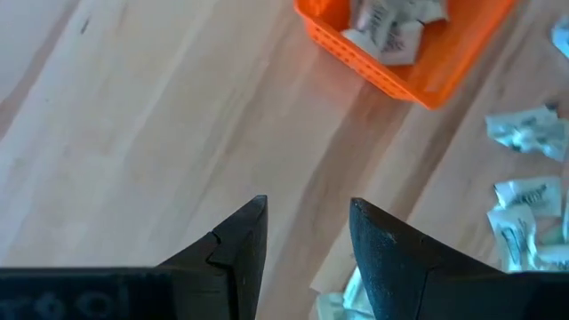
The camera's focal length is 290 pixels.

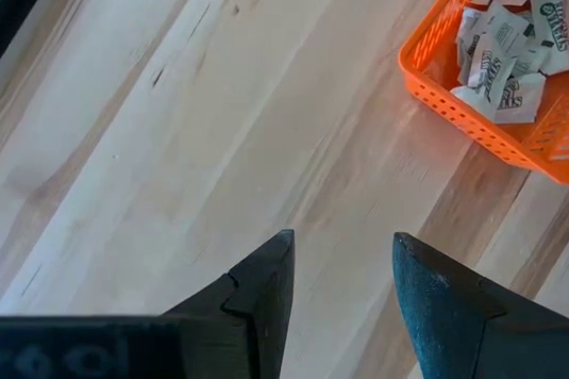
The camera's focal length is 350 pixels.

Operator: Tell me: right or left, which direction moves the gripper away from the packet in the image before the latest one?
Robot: left
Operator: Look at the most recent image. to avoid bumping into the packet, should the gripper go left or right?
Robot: left
